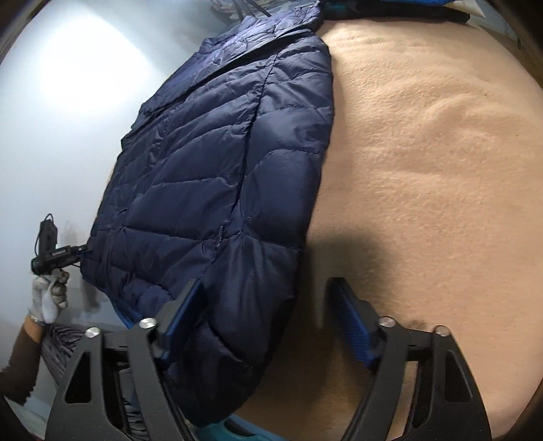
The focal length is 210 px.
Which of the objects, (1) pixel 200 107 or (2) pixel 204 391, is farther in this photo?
(1) pixel 200 107

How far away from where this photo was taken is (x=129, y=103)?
17.43 inches

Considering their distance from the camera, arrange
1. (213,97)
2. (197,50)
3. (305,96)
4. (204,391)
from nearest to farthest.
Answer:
(204,391)
(305,96)
(213,97)
(197,50)

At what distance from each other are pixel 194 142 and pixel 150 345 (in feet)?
0.594

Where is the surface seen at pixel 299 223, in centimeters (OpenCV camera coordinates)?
(1.8, -0.1, 11.2)

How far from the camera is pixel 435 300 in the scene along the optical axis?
0.076 metres

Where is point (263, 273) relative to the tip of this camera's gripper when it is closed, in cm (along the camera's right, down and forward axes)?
(-0.2, -1.0, -1.9)

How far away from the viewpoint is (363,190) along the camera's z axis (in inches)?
4.69

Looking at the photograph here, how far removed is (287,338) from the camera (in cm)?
11.8

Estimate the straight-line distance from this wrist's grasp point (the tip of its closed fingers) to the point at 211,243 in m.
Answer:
0.048

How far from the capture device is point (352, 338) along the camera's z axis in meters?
0.077

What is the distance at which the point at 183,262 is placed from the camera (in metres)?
0.152

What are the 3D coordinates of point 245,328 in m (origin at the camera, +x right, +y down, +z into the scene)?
(-0.011, 0.054, 0.100)

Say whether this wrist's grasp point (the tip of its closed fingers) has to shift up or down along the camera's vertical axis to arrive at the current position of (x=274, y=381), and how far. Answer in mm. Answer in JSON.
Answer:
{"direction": "down", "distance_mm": 68}

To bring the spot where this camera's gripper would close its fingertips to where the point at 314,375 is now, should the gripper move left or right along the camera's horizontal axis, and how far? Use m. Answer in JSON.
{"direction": "right", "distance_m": 0.028}

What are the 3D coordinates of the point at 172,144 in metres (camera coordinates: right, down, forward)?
(-0.121, -0.105, 0.237)

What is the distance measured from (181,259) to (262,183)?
8.7 cm

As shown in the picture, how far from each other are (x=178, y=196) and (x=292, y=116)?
0.117m

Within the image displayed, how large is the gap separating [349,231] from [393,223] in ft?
0.088

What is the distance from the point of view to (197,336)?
106 millimetres

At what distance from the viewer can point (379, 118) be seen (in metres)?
0.125

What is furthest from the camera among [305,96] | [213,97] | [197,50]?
[197,50]

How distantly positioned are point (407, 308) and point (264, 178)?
114mm

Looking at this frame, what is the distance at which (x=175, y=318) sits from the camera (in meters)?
0.079

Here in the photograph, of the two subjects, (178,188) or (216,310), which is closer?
(216,310)

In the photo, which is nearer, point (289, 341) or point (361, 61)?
point (289, 341)

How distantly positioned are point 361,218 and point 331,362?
0.286 ft
